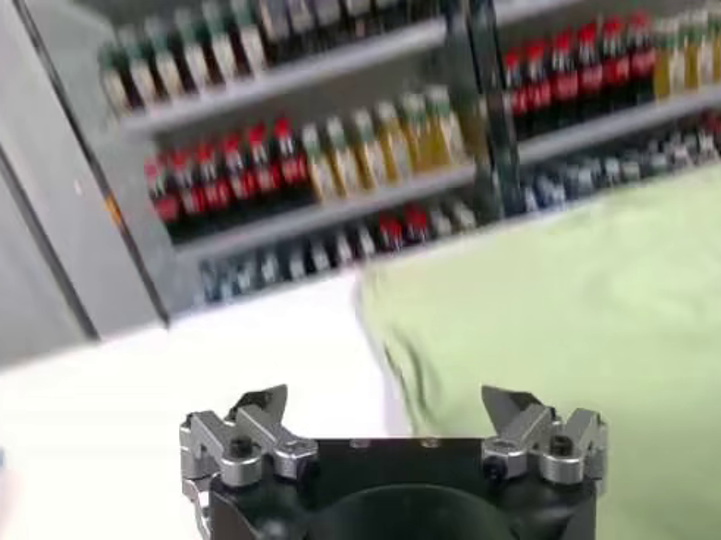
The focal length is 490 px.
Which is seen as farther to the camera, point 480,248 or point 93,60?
point 93,60

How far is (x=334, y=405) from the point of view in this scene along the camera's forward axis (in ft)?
1.125

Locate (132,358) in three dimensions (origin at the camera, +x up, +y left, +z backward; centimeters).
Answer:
(-8.5, 21.8, -45.9)

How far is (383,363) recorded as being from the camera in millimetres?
372

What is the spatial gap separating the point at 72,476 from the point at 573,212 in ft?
1.673

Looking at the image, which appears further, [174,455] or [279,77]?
[279,77]

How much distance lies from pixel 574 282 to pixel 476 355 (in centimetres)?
12.0

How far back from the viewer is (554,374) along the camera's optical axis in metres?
0.321

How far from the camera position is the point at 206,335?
1.531 ft

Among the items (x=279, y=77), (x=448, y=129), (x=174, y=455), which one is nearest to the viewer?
(x=174, y=455)

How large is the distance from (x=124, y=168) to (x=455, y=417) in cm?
122.3

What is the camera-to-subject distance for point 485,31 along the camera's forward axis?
3.481 ft

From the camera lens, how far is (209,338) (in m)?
0.462

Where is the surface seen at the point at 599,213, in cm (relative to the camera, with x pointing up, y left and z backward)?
(5.8, -24.7, -50.2)

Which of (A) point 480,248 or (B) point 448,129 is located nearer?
(A) point 480,248

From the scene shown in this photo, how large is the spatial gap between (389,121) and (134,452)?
0.994 metres

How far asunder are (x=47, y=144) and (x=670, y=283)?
4.912ft

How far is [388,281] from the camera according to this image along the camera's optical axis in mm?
479

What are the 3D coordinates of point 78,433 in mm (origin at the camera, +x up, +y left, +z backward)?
(-131, 225, -380)

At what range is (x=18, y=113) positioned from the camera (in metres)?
1.282

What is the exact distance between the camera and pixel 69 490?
325 millimetres

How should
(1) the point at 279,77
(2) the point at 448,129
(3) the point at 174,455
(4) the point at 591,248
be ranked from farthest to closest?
1. (2) the point at 448,129
2. (1) the point at 279,77
3. (4) the point at 591,248
4. (3) the point at 174,455

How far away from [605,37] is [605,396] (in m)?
1.104
